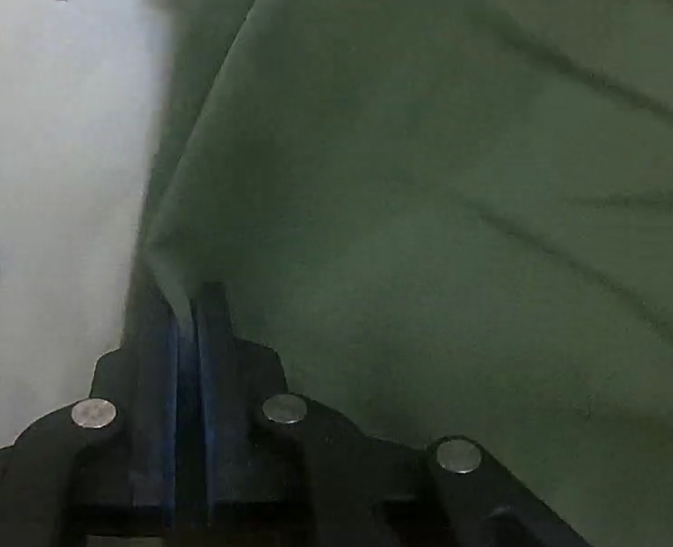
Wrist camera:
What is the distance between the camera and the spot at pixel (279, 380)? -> 3.8 in.
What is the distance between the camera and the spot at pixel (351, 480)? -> 2.9 in.
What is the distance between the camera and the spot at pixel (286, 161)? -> 4.6 in.
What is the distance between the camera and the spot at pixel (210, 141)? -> 4.5 in.
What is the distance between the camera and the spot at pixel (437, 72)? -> 4.6 in.
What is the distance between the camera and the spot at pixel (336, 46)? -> 4.5 in.
